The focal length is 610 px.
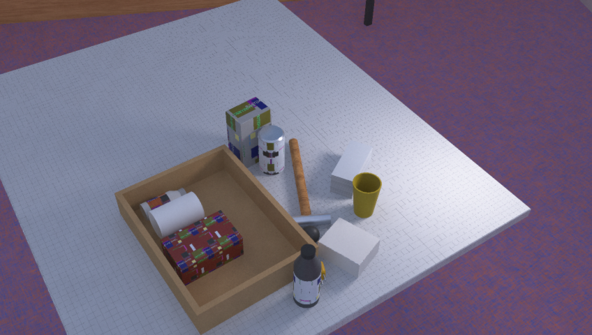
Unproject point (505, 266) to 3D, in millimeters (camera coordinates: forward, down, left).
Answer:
(2449, 399, -838)

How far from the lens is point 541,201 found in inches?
106.43

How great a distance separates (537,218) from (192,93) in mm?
1635

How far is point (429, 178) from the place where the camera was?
1.587 m

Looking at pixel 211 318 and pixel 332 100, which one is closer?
pixel 211 318

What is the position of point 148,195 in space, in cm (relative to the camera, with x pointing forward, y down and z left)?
(148.6, 6.7, 35.9)

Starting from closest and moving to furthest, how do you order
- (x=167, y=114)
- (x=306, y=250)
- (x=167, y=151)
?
(x=306, y=250) < (x=167, y=151) < (x=167, y=114)

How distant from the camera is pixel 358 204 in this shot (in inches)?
57.21

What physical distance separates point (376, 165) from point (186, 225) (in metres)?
0.528

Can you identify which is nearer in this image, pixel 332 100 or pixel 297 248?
pixel 297 248

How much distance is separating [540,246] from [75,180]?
1.870 meters

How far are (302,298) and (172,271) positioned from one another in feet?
0.917

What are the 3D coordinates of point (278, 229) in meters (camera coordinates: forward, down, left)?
(1.452, 0.148, 0.041)

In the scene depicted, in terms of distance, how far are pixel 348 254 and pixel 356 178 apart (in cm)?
19.8

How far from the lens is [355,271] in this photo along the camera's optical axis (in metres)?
1.353

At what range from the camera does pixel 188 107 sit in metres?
1.781

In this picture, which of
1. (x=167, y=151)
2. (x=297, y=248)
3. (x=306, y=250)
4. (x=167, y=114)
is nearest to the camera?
(x=306, y=250)

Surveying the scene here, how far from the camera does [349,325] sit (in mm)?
2253

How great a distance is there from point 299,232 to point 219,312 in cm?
25.0

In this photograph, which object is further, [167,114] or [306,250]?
[167,114]

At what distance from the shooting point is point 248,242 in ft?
4.682

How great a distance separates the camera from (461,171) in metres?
1.607

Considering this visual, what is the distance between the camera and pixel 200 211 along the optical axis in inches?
55.60
